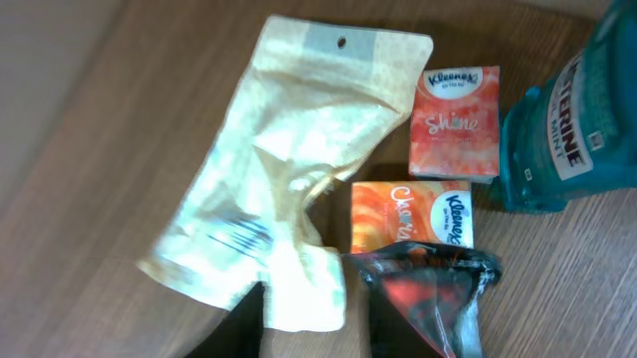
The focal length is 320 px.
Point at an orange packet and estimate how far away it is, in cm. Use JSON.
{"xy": [403, 210], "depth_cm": 20.5}
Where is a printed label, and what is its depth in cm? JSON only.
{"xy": [569, 152], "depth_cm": 13.6}
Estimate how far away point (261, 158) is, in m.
0.228
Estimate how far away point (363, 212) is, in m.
0.210
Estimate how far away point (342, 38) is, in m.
0.253
